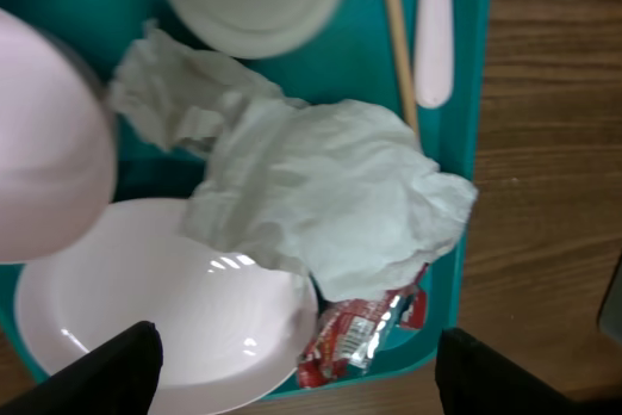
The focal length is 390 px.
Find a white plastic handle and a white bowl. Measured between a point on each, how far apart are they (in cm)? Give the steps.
White plastic handle: at (435, 56), depth ≈ 20.5 cm
White bowl: at (17, 152), depth ≈ 20.1 cm
Offset across the image ≈ 22.6 cm
Depth offset = 20.5 − 20.1 = 0.4 cm
Total distance = √(offset across the image² + depth offset²) = √(22.6² + 0.4²) = 22.6 cm
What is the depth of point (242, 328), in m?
0.282
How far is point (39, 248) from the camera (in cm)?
19.0
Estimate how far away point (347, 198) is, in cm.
18.5
